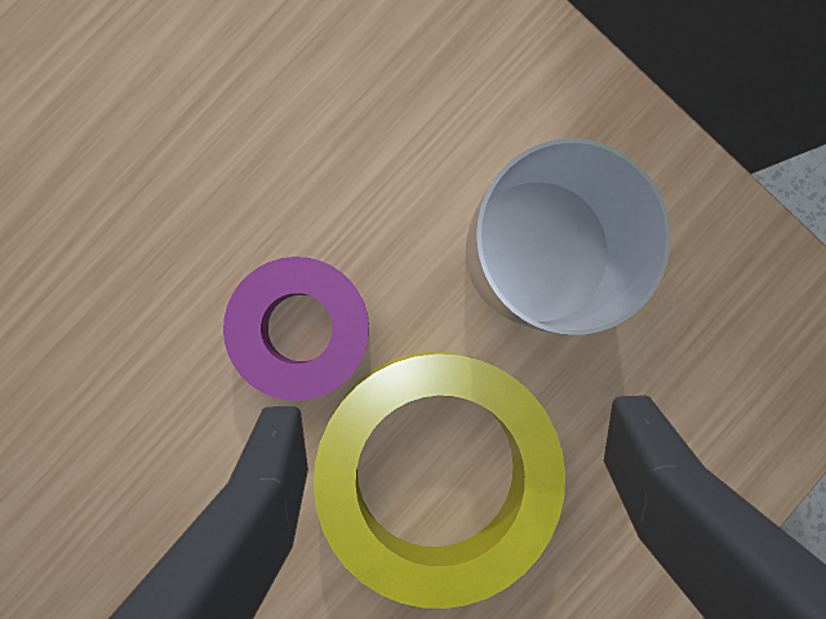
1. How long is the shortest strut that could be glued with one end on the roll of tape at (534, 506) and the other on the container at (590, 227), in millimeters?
Approximately 22 millimetres.
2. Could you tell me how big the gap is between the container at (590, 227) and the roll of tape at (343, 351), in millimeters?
Approximately 50 millimetres.
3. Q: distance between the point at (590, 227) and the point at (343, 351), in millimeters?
Approximately 133 millimetres.
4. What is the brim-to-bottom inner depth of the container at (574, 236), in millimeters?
Approximately 53 millimetres.
